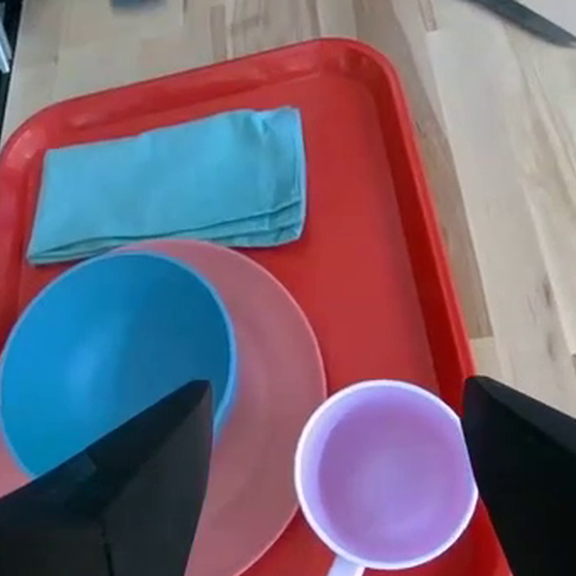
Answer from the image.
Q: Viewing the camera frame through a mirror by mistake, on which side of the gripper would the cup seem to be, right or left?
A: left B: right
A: A
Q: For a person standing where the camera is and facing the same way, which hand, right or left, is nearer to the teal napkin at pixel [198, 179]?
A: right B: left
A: B
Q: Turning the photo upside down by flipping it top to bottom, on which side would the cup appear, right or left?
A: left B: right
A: B
